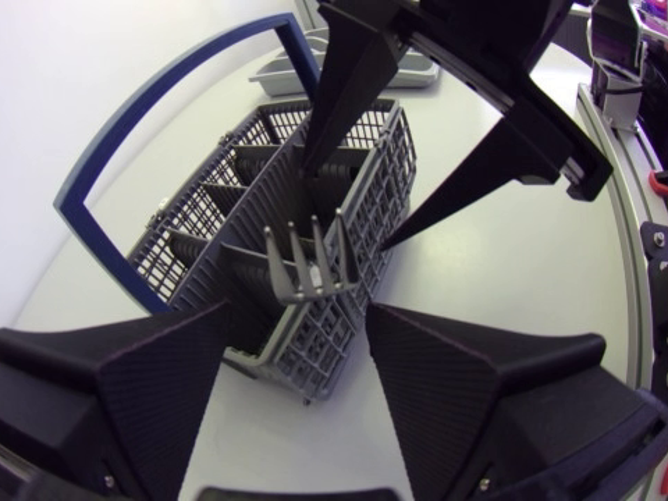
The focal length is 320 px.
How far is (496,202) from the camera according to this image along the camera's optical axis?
0.29 meters

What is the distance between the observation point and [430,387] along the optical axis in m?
0.07

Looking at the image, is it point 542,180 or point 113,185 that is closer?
point 542,180

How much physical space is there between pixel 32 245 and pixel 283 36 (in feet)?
2.10

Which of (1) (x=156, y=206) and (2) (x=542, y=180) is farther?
(1) (x=156, y=206)

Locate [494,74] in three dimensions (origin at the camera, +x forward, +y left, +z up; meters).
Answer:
(0.096, -0.064, 0.065)

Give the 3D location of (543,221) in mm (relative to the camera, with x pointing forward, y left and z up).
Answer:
(260, -207, 23)

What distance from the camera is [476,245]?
0.882 ft

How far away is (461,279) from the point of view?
25.4cm

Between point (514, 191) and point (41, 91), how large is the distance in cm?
82.0

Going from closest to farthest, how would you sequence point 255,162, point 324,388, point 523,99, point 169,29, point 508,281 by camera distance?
1. point 523,99
2. point 324,388
3. point 508,281
4. point 255,162
5. point 169,29

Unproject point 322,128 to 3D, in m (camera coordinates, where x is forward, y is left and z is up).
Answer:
(0.129, 0.004, 0.052)

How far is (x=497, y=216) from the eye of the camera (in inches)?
11.02

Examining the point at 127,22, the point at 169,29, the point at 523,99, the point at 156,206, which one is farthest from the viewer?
the point at 169,29

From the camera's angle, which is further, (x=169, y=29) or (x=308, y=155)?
(x=169, y=29)

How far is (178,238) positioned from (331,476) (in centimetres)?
21.4

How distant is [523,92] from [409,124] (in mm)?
323

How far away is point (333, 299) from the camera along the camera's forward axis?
0.572 feet

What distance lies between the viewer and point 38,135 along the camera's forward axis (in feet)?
1.28

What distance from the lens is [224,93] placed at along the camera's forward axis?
2.208 ft

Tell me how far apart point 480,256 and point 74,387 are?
0.934ft

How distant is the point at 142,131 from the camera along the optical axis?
63.3 centimetres

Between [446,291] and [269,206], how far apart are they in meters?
0.16
